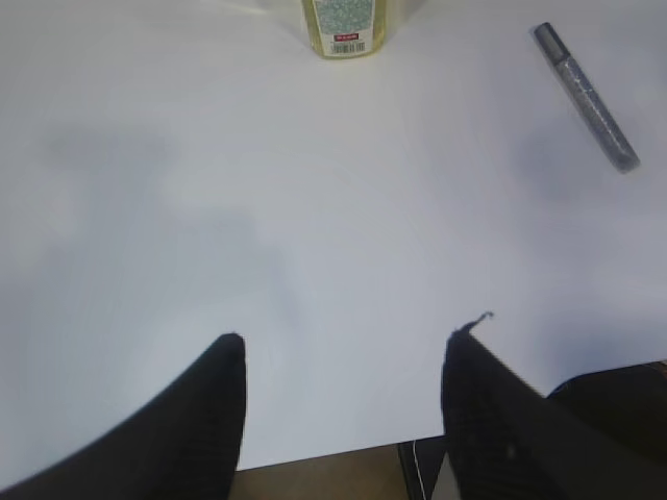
From the lens, the spot at x=23, y=392 is about 390 mm away.
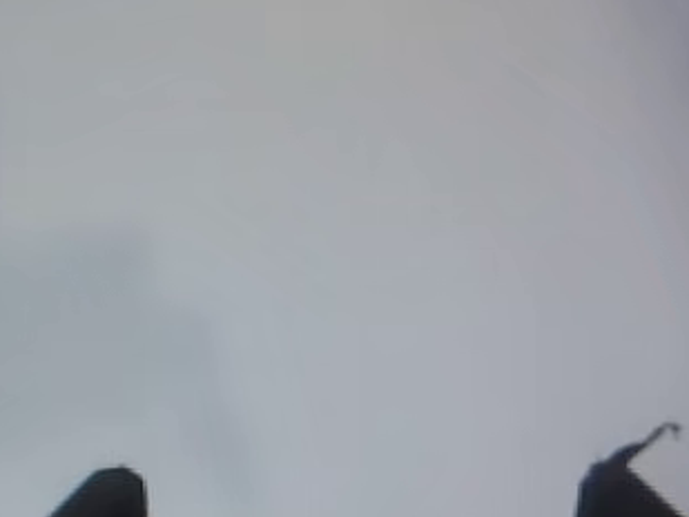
From the lens, the spot at x=529, y=3 is about 403 mm away.
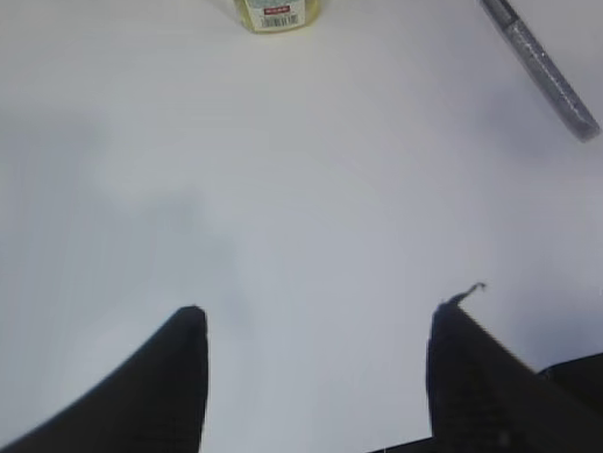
From the lens, the spot at x=45, y=431 is about 77 mm away.
